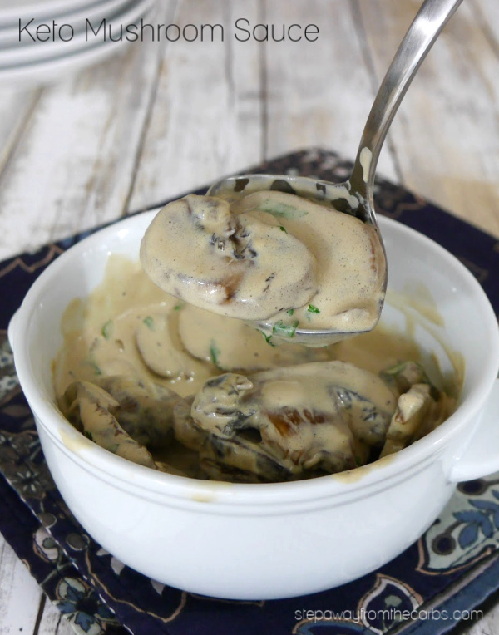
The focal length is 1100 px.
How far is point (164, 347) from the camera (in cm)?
31.6
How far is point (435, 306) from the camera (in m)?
0.311
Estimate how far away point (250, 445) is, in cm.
27.3
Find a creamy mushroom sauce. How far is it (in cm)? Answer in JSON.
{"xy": [233, 388], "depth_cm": 27.4}
